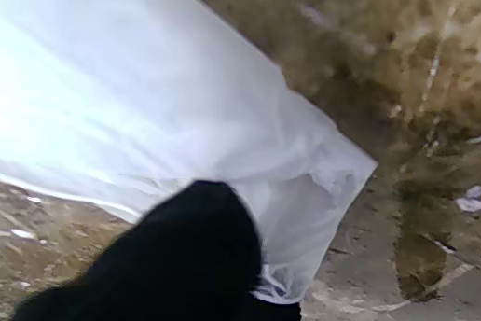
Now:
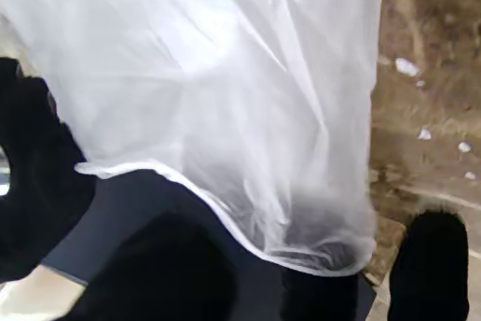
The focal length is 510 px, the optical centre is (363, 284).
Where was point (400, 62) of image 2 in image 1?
[19, 231]
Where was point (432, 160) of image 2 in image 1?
hidden
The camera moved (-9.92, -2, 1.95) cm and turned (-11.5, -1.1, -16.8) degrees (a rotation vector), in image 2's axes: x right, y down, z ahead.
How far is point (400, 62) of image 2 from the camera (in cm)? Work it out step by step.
Match in image 1: (19, 231)
Lens distortion: small
With the camera's turn undone = (19, 231) rotated by (11.5, 1.1, 16.8) degrees = (59, 24)
Shift in x = 59 - 400 = -341 px
Pixels from centre = 59 - 363 = -304 px
Depth = (focal length × move right - pixels from centre × move ahead) / shift = (510 × (-9.92) - (-304) × 1.95) / (-341) = (-5059.2 - (-592.8)) / (-341) = -4466.4 / (-341) = 13.1 cm
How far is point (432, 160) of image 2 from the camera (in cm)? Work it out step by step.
Match in image 1: hidden, so can't triangulate
Estimated depth ≈ 16.5 cm
